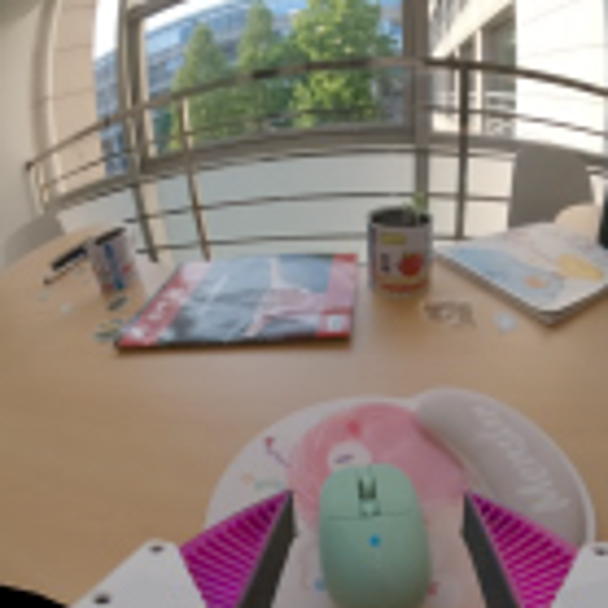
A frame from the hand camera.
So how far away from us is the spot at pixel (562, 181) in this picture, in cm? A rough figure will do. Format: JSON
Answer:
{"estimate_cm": 107}
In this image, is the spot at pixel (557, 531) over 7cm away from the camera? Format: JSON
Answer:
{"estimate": true}
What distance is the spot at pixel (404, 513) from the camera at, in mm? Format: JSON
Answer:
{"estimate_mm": 175}
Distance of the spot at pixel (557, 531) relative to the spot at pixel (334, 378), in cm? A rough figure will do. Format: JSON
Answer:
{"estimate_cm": 22}
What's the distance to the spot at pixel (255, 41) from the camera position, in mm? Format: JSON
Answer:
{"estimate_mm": 1497}
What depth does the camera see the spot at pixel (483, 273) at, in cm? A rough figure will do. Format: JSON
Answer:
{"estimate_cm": 44}
